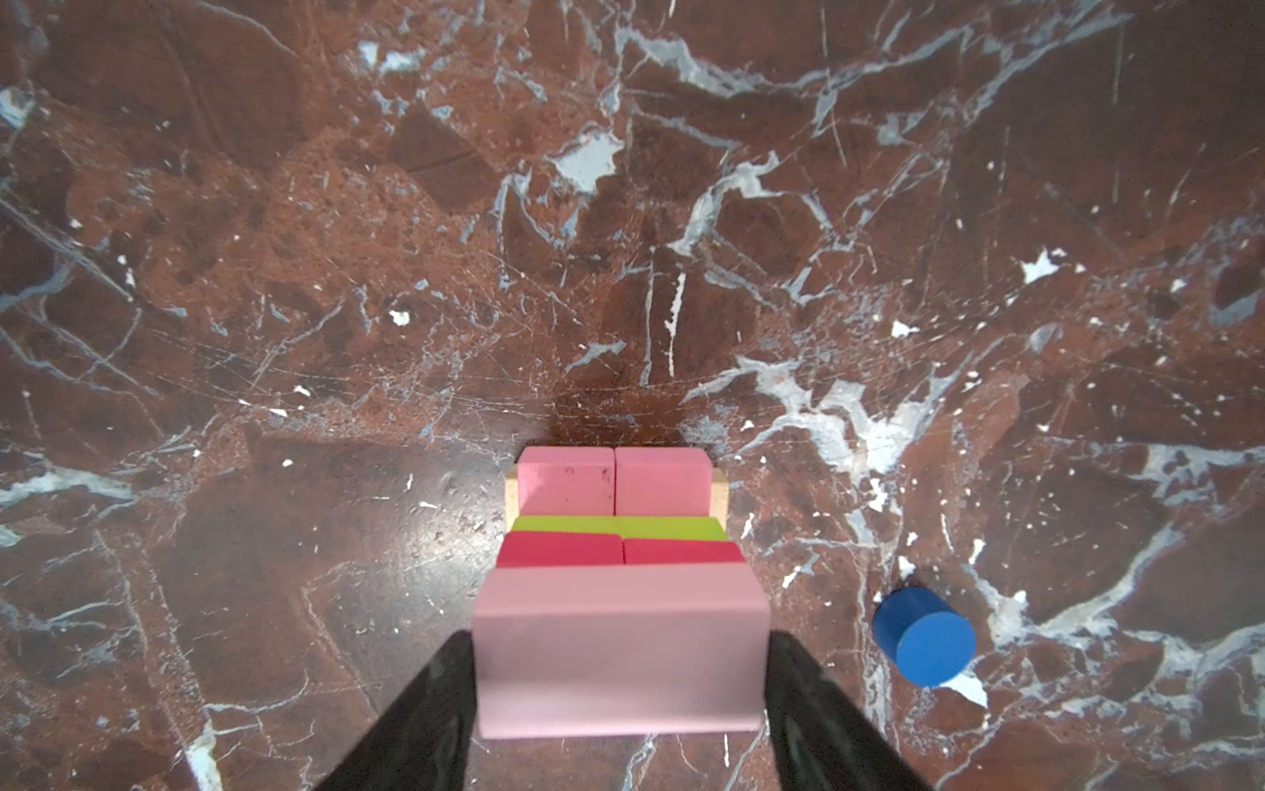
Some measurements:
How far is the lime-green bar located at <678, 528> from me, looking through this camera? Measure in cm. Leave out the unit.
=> 12.4
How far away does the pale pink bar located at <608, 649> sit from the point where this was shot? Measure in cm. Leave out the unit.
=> 9.0
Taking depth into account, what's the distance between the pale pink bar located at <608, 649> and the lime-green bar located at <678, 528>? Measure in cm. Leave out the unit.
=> 4.2
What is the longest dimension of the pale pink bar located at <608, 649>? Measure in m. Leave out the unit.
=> 0.059
